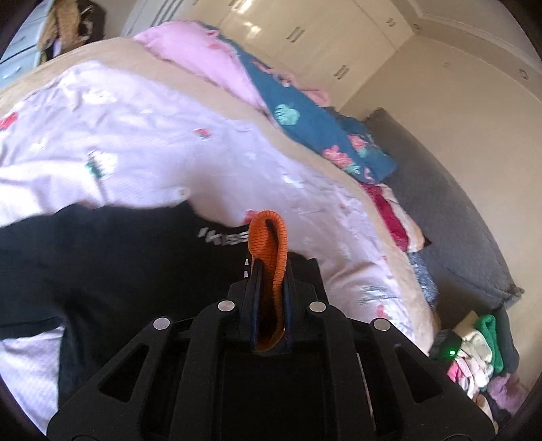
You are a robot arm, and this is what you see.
Give me the range from the camera to the spot at (423, 329). In inches, please.
Answer: 24.2 inches
Let me know the depth of the spot at (256, 177). In inches, please.
Answer: 20.0 inches
How far from the camera would you say the spot at (229, 247) is? In inches, please.
Answer: 12.6 inches
depth of the spot at (311, 94)
In inches, please.
Answer: 48.3 inches
